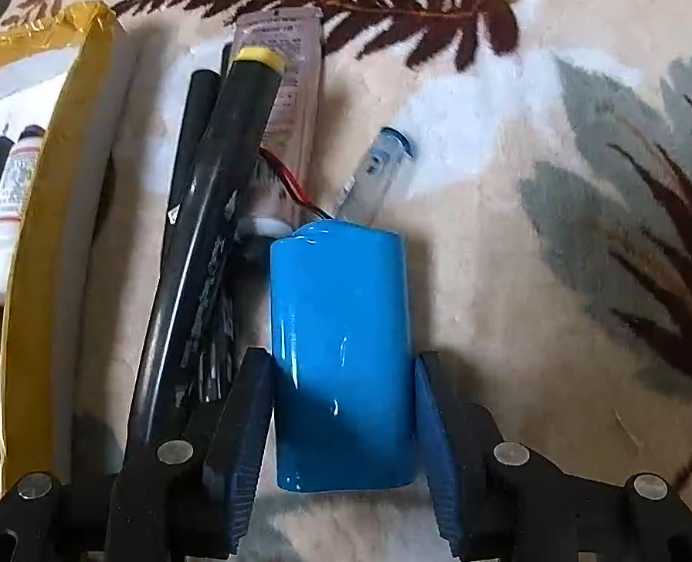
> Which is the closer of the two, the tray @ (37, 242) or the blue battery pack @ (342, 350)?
blue battery pack
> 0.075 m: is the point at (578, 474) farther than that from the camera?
yes
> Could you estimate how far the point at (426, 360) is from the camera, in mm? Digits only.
114
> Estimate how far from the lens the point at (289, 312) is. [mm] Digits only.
116
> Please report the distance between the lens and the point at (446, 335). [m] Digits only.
0.127
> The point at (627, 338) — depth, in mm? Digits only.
114
